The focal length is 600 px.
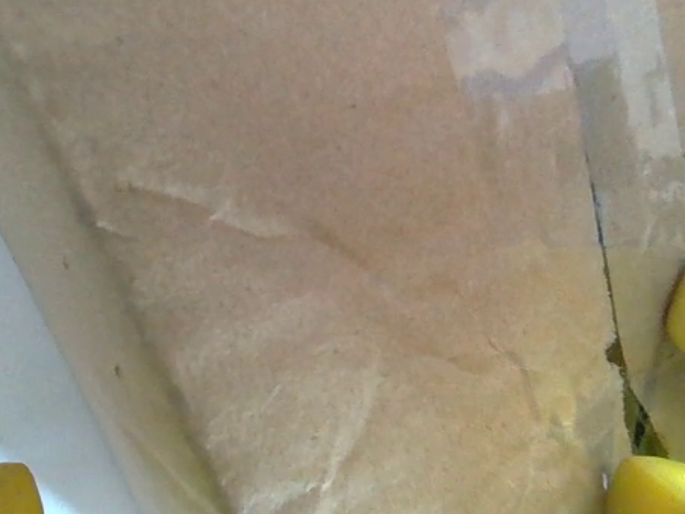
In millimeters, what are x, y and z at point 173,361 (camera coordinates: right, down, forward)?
(-19, 12, 65)

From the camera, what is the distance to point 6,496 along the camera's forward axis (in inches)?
3.25

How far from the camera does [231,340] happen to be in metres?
0.068

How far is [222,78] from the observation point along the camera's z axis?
61 millimetres

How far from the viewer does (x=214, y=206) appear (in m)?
0.066

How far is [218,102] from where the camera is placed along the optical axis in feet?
0.201

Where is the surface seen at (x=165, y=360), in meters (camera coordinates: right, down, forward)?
(-0.019, 0.011, 0.064)

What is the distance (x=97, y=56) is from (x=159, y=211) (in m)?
0.016

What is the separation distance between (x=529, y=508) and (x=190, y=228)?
68mm

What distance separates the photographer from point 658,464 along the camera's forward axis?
0.285ft

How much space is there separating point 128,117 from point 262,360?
1.22 inches

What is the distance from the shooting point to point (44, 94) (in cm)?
5.3

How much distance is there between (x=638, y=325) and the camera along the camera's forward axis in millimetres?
110

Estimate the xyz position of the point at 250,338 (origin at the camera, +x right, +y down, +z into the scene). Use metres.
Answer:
(-0.011, 0.010, 0.069)

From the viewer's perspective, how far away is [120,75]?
2.21 inches
